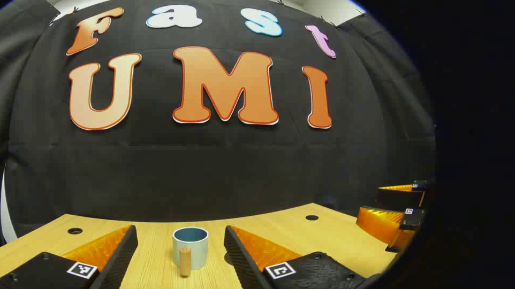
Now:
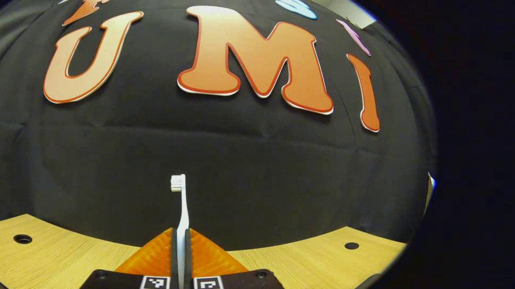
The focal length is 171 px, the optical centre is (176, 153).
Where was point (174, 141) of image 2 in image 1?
[174, 152]
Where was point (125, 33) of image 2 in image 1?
[131, 76]
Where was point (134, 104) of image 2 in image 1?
[147, 131]
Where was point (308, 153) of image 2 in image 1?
[259, 152]
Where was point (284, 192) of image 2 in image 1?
[243, 176]
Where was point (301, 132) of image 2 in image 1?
[254, 139]
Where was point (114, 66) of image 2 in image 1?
[130, 105]
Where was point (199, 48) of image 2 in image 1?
[184, 90]
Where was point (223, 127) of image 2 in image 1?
[201, 142]
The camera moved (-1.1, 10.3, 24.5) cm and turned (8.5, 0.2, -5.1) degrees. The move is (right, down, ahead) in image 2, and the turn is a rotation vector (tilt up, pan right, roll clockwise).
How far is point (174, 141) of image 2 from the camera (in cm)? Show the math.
Match in image 1: (174, 152)
Lens distortion: small
With the camera's turn undone = (174, 152) rotated by (-8.5, -0.2, 5.1) degrees = (172, 177)
Parallax in y = 177 − 141 = 36 px
Pixels from centre = 177 − 153 = 24 px
Depth = (focal length × move down − pixels from centre × move ahead) ÷ parallax = (171 × 10.3 − 24 × 24.5) ÷ 36 = (1761.3 − 588) ÷ 36 = 1173.3 ÷ 36 = 32.6 cm
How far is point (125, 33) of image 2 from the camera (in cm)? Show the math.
Match in image 1: (131, 76)
Lens distortion: too large to triangulate
Depth by eye ≈ 30.8 cm
